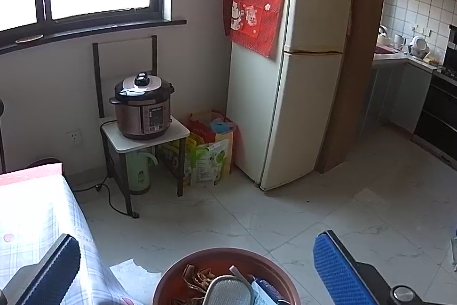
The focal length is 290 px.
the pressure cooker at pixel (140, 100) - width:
0.3 m.
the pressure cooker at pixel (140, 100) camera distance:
1.3 m.
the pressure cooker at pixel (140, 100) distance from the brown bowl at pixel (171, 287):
0.9 m.
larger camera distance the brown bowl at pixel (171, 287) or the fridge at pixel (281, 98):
The fridge.
